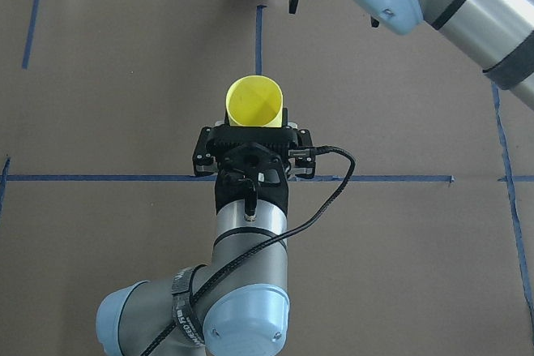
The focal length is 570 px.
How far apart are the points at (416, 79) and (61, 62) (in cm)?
60.8
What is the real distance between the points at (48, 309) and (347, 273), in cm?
44.0
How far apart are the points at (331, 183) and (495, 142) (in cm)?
28.2
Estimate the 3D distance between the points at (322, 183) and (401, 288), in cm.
20.4
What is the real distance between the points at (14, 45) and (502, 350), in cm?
93.7
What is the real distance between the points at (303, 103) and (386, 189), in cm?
20.2
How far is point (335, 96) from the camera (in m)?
0.951
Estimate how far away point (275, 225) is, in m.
0.561
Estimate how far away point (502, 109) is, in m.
0.943
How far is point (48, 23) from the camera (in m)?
0.991
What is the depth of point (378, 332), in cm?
81.3
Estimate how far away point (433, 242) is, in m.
0.861
